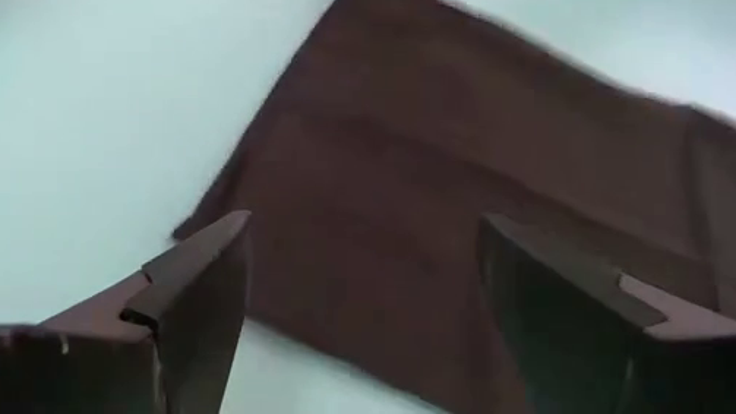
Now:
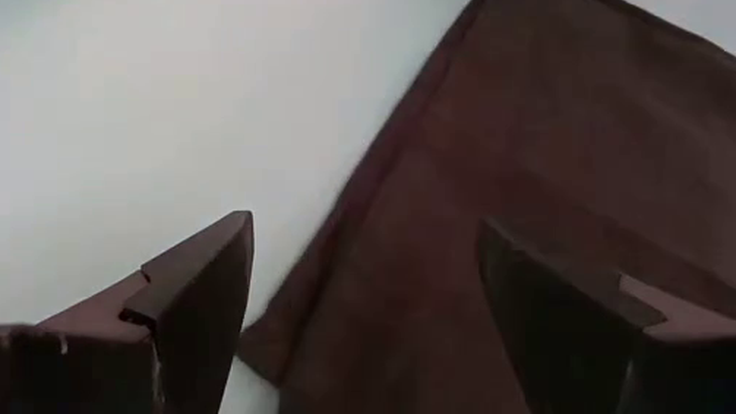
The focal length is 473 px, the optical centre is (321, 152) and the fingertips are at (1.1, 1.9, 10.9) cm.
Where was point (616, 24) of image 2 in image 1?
[437, 15]
